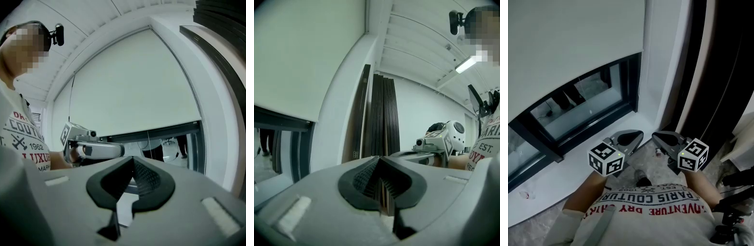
### From where this photo was taken, how far away is the blind seen at (131,91)? (Unit: cm) Tell me briefly.
Relative to the camera, the blind seen at (131,91) sits at a depth of 66.8 centimetres.

### Depth reading at pixel (116,141)? (Unit: cm) Tell me briefly.
The distance between the lens and pixel (116,141) is 76.8 centimetres.

### What's the z-distance of pixel (116,67) from the camera? (Unit: cm) Tell me briefly.
Along the camera's viewing axis, pixel (116,67) is 78.1 centimetres out.

### Range to pixel (169,90)? (Unit: cm) Tell me briefly.
Pixel (169,90) sits 50.7 centimetres from the camera.

### what is distance between pixel (116,67) and the blind seen at (131,91)
(Unit: cm) Tell me briefly.
The actual distance between pixel (116,67) and the blind seen at (131,91) is close to 44.5 centimetres.

### Depth reading at pixel (197,124)? (Unit: cm) Tell me briefly.
The depth of pixel (197,124) is 39.9 centimetres.

